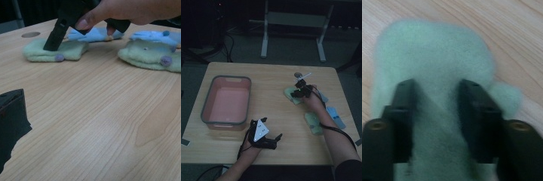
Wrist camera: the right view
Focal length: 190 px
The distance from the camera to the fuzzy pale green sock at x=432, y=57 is 10.4 centimeters.
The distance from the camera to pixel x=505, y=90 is 10.6 centimeters.
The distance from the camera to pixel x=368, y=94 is 10.6 centimeters.
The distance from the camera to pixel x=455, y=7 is 13.9 centimeters.
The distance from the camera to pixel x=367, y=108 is 10.6 centimeters.
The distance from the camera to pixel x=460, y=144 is 9.4 centimeters.
